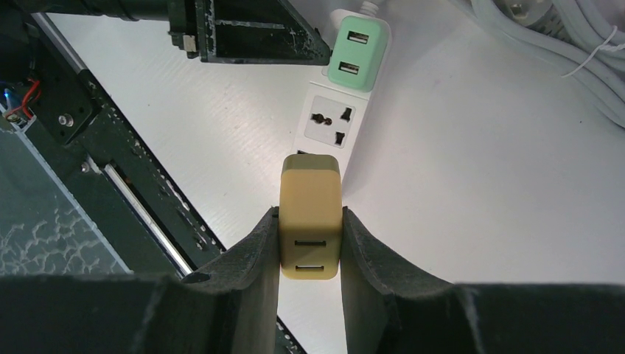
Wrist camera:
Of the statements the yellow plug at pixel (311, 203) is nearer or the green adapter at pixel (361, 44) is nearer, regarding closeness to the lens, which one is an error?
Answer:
the green adapter is nearer
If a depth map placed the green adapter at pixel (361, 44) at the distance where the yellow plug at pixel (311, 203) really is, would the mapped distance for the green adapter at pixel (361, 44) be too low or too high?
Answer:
too low
